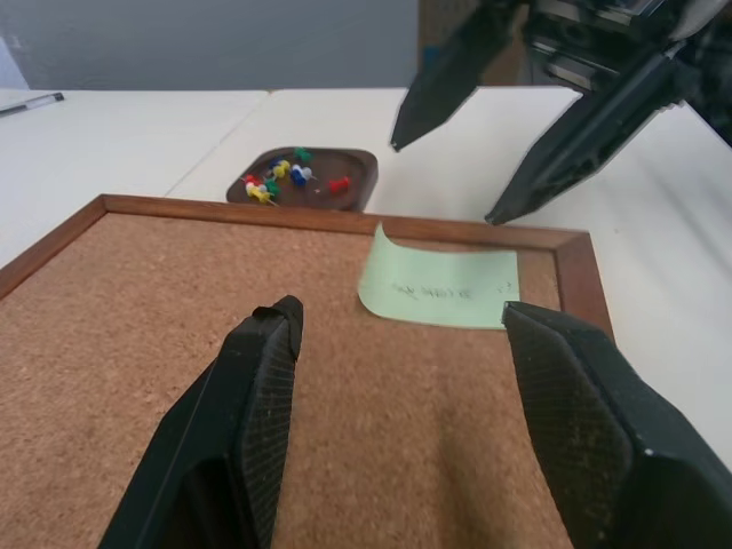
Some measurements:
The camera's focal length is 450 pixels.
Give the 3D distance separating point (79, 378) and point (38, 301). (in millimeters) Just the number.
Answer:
65
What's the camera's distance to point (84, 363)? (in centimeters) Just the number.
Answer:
17.9
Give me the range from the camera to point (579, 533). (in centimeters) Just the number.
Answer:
7.1
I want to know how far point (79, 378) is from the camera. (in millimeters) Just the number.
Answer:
173
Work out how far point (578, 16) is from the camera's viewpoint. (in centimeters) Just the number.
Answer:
16.0
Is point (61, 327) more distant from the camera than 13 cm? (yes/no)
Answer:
yes
